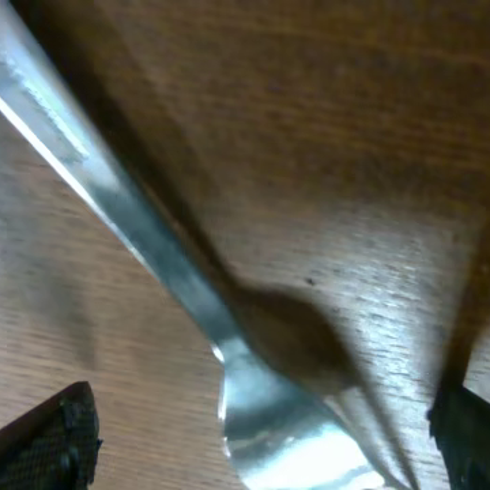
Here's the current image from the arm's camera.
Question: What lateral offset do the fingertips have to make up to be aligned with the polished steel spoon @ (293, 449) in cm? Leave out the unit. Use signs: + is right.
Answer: 0.7

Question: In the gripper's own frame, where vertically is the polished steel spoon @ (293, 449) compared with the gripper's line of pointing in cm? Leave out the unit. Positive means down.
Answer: 1.4

